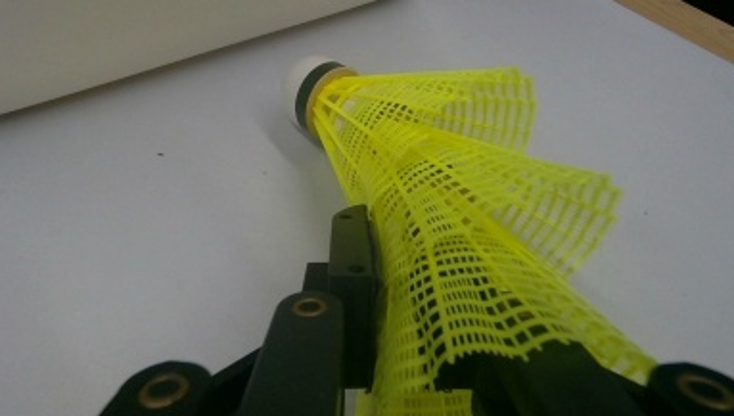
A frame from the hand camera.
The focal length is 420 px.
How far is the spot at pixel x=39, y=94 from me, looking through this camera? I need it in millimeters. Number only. 137
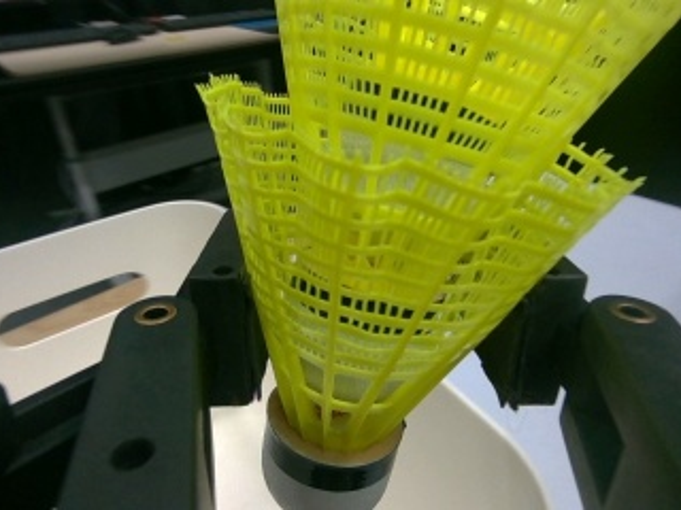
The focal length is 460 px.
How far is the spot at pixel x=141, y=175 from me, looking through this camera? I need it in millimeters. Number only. 1681
